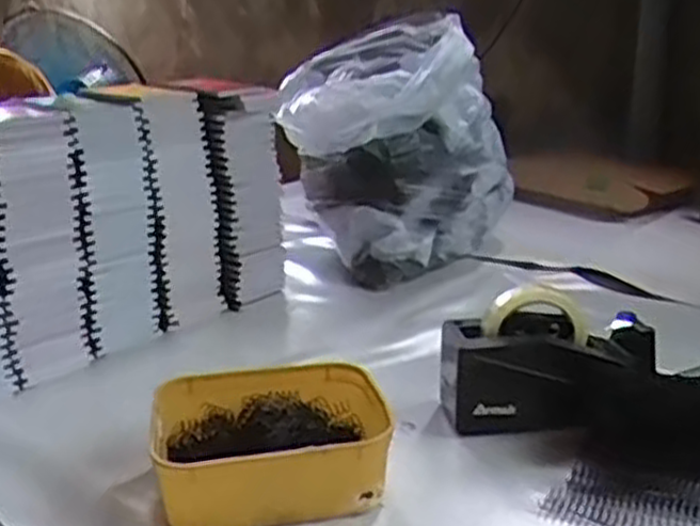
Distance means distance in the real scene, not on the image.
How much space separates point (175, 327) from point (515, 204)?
2.857 feet

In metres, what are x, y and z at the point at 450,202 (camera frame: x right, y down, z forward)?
(0.152, -0.092, 1.256)

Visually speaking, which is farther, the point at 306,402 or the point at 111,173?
the point at 111,173

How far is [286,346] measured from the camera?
3.535 feet

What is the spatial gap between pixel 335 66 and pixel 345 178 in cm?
29.3

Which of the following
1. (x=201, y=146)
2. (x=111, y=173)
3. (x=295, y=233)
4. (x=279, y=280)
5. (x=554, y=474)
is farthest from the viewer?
(x=295, y=233)

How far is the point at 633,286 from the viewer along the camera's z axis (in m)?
1.169

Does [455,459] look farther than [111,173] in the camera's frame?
No

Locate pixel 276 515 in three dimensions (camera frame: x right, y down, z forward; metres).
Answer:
(-0.059, 0.204, 0.670)

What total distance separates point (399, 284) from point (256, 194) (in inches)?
10.01

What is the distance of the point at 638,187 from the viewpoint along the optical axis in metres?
1.555

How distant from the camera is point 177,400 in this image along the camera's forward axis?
0.772 m

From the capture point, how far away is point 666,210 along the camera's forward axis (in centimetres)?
156.0

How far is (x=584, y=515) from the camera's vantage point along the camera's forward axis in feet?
2.200

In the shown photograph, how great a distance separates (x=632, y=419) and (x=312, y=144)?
0.677 meters

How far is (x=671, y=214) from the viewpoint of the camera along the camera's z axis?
5.006 ft

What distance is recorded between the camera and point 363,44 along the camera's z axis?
1.391 meters

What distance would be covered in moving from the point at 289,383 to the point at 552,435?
0.835ft

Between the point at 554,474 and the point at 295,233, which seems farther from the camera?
the point at 295,233

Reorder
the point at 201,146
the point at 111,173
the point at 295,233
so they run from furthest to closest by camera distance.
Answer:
the point at 295,233
the point at 201,146
the point at 111,173

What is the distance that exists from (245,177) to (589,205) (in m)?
0.796

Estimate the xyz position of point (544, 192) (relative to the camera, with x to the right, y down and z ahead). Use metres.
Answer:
(0.397, -0.144, 1.697)

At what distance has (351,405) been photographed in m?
0.788
